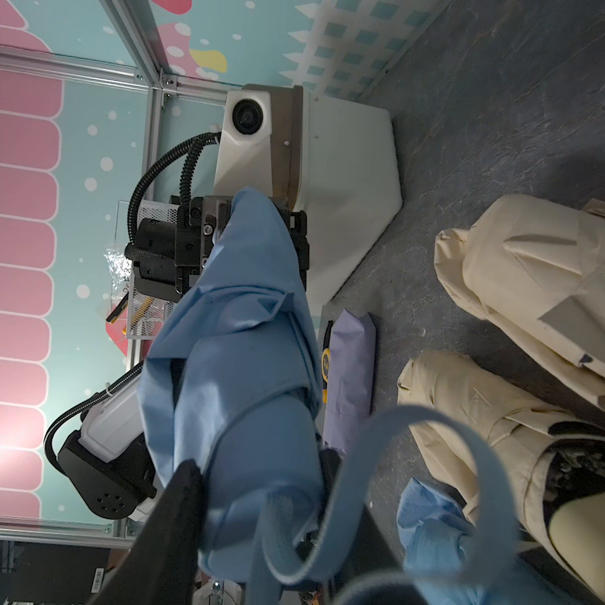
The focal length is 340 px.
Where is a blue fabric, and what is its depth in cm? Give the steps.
Pixel: (269, 303)
Edges: (149, 350), (309, 312)
Span in the image = sqrt((309 - 149)^2 + (350 - 312)^2) = 164 px
Real span: about 5.6 cm
Distance from the camera = focal length * real span / span in the image = 340 * 5.6 / 164 = 11.6 cm
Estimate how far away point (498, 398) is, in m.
0.195
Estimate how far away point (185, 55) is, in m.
0.654
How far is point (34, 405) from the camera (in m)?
0.831
